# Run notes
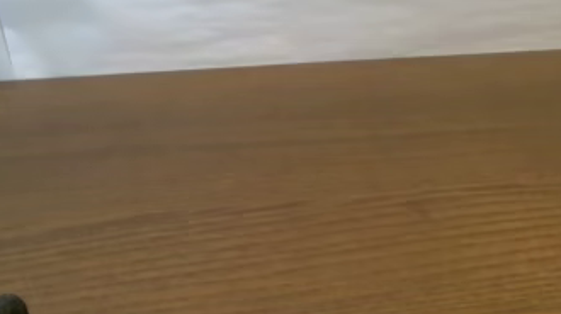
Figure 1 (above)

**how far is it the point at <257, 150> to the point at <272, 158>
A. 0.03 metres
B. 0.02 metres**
B.

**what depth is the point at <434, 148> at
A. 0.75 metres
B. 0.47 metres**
B.

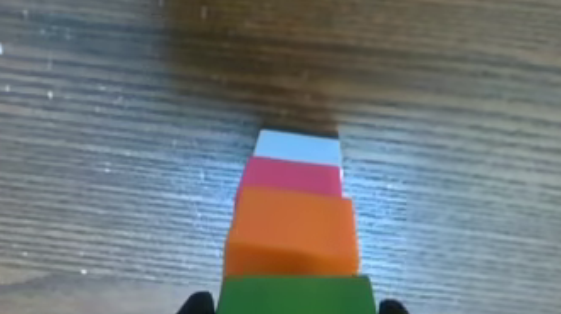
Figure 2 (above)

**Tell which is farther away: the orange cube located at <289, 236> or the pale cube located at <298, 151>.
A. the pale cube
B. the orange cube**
A.

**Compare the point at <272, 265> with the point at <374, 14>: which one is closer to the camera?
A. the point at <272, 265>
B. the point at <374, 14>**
A.

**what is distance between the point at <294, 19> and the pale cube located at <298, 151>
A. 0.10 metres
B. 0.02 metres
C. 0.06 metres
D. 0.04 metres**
D.

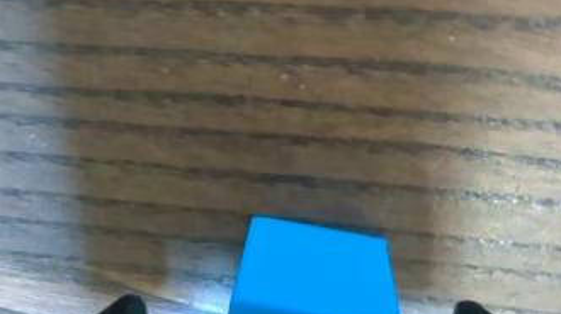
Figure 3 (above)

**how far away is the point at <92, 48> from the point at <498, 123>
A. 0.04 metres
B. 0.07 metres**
B.

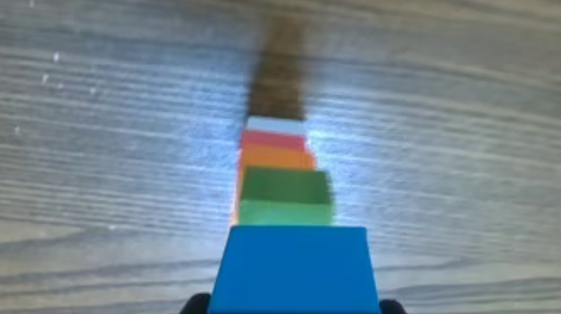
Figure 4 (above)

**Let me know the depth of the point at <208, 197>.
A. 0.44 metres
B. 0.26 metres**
B.

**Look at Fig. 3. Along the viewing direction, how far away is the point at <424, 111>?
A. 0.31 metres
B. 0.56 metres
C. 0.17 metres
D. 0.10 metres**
D.

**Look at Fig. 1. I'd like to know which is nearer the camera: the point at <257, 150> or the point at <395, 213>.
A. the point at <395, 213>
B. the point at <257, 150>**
A.

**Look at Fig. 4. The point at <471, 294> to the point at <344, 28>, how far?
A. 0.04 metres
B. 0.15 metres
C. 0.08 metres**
B.

